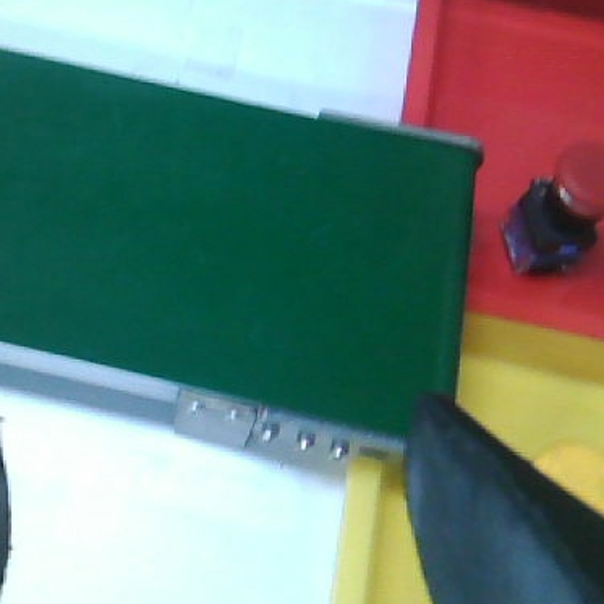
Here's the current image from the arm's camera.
depth to the red button at (599, 180) = 36.3 centimeters
hand lateral shift for the red button at (599, 180) = right: 17.6 centimeters
the yellow tray at (541, 386) along-axis offset from the fingertips = 25.1 centimeters
the yellow button at (574, 467) depth along approach from the fingertips = 16.2 centimeters
the yellow tray at (541, 386) left or right of hand = right
